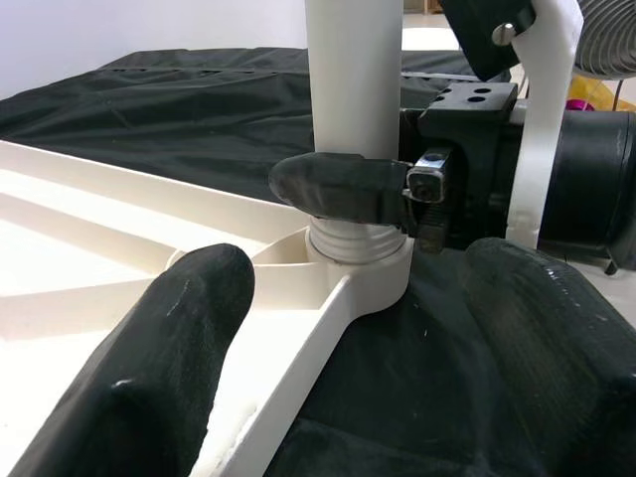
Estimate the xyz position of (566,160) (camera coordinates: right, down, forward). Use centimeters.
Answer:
(7.5, -2.4, 12.2)

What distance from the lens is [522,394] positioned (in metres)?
0.07

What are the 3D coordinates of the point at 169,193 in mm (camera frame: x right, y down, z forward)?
(-100, -30, 261)

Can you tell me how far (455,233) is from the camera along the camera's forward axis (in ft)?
0.48

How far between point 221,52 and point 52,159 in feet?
1.45

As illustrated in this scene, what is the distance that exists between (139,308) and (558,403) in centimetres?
7.0

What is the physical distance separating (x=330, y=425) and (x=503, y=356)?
0.09 meters

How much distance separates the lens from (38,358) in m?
0.18

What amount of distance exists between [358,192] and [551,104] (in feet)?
0.21

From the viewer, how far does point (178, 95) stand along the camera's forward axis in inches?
17.50

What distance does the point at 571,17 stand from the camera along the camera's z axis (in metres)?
0.10

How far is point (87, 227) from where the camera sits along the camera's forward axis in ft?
0.83

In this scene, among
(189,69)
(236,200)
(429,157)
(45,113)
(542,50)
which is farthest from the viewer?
(189,69)

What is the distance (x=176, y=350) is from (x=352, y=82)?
0.12m

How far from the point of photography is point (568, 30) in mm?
100

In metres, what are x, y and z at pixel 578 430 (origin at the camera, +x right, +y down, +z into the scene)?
(0.038, 0.028, 0.059)

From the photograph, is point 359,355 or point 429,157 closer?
point 429,157

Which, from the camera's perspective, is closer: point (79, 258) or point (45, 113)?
point (79, 258)

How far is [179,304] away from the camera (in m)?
0.07

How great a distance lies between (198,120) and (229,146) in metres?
0.09

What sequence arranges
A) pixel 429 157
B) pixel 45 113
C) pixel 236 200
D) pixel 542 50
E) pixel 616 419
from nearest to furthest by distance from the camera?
pixel 616 419 < pixel 542 50 < pixel 429 157 < pixel 236 200 < pixel 45 113

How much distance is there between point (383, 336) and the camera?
0.18m

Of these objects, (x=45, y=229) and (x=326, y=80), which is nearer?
(x=326, y=80)
